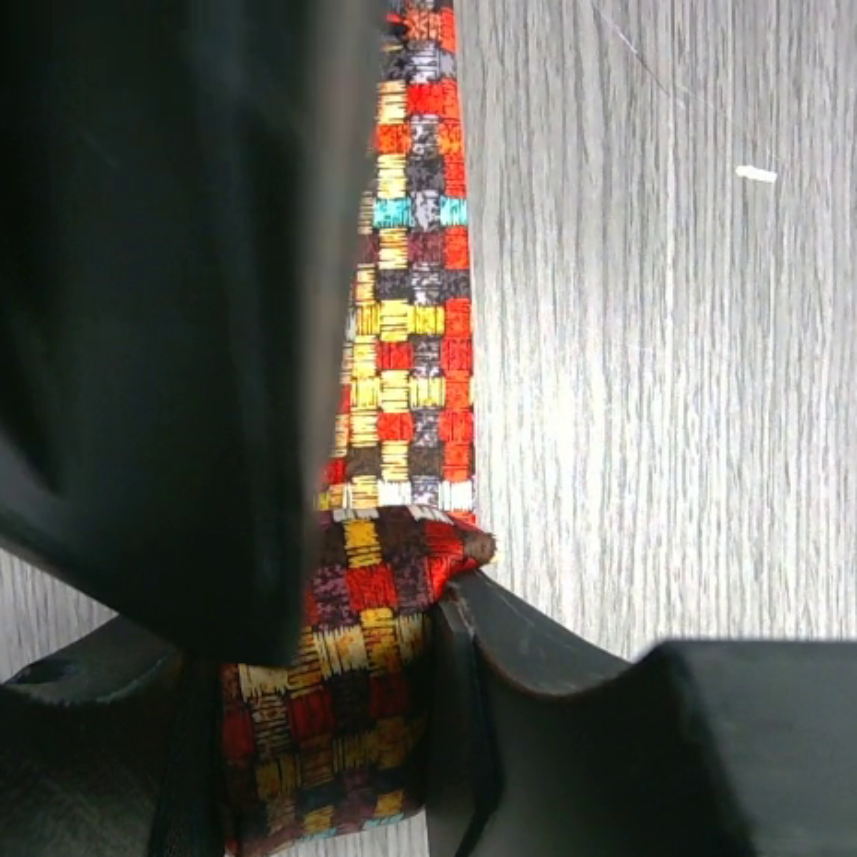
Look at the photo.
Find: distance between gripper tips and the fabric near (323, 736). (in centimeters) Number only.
5
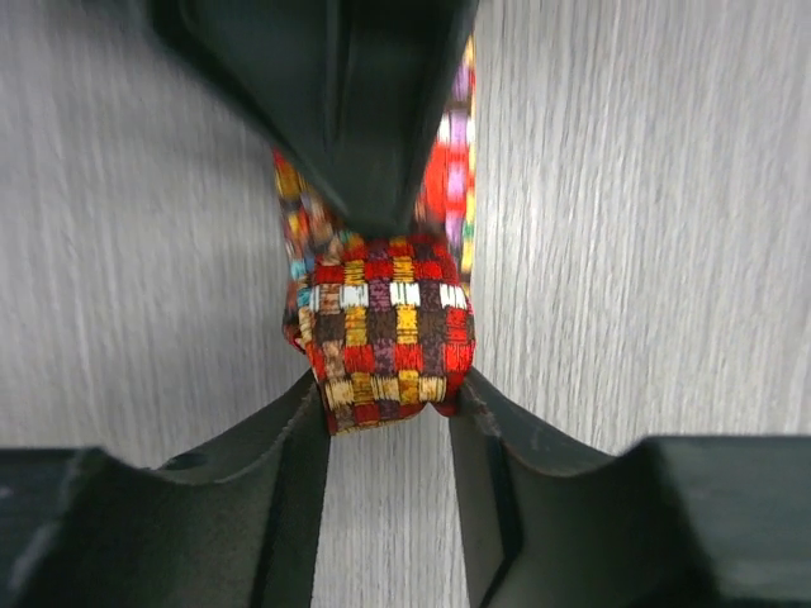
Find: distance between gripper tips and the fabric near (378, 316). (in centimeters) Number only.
3
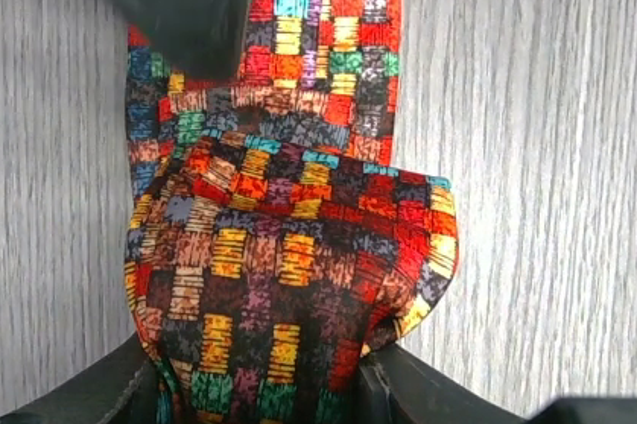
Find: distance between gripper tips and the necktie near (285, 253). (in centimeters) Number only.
5
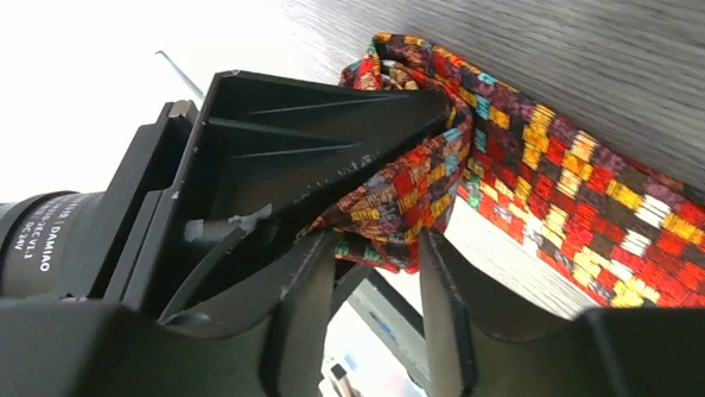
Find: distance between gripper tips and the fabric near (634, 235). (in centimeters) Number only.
7
